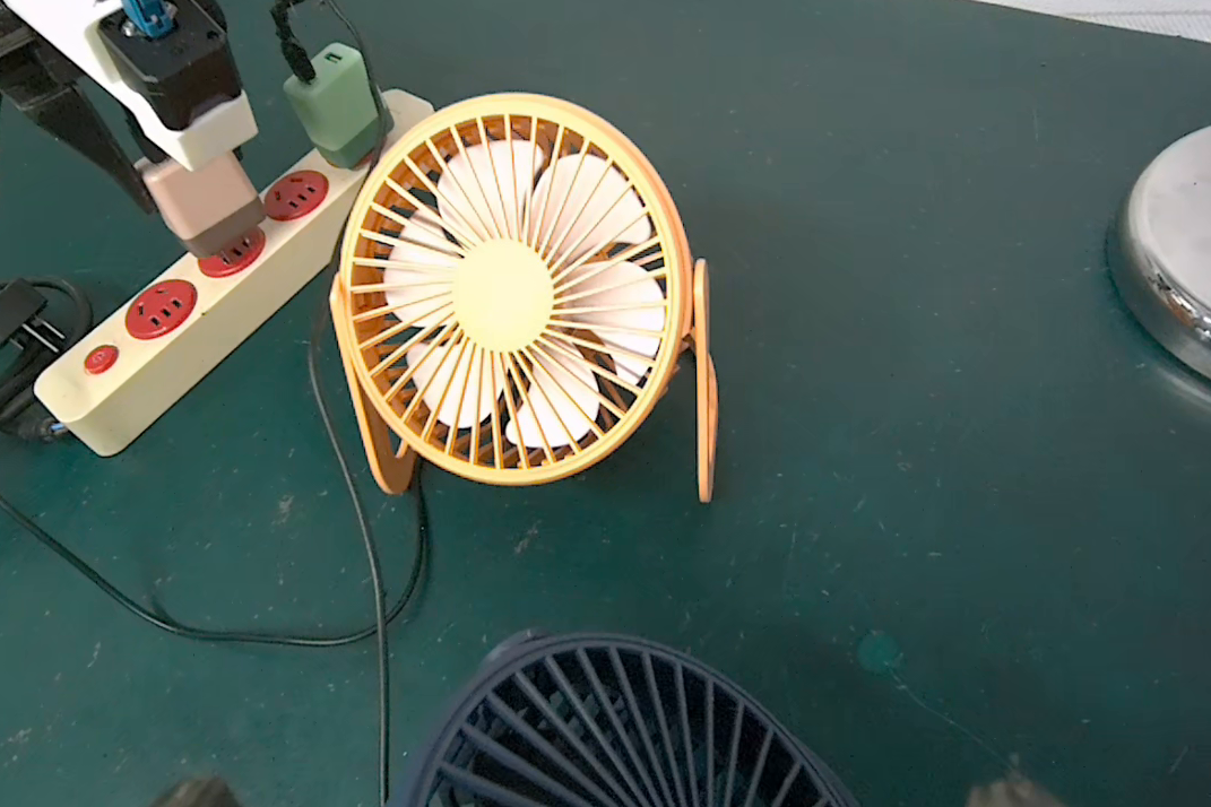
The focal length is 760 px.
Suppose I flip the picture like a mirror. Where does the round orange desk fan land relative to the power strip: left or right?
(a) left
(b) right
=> (a)
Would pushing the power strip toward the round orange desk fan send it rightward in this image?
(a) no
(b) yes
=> (b)
